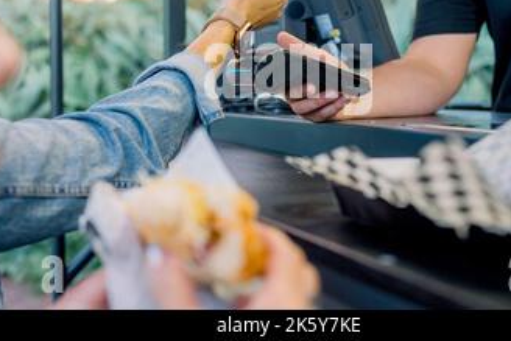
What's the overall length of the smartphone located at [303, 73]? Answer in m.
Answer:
0.14 m or so.
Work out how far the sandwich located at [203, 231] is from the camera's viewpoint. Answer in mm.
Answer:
726 mm or so.
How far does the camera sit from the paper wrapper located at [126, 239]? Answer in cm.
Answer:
That's 73 cm.
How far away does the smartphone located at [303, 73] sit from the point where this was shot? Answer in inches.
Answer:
Roughly 55 in from the viewpoint.
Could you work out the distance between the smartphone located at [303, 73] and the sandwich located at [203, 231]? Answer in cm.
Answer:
I get 69 cm.
